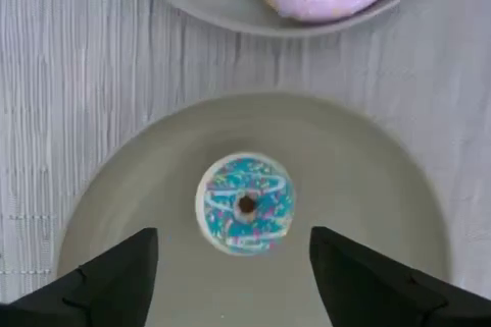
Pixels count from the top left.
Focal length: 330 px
Forward gap along the gripper's pointing direction between gripper tips and the tiny blue donut @ [246, 204]?
[A] 9.1 cm
[B] 15.6 cm
[C] 5.3 cm
C
For alignment with the tiny blue donut @ [246, 204], what lateral step should the arm take?
right by 0.9 cm
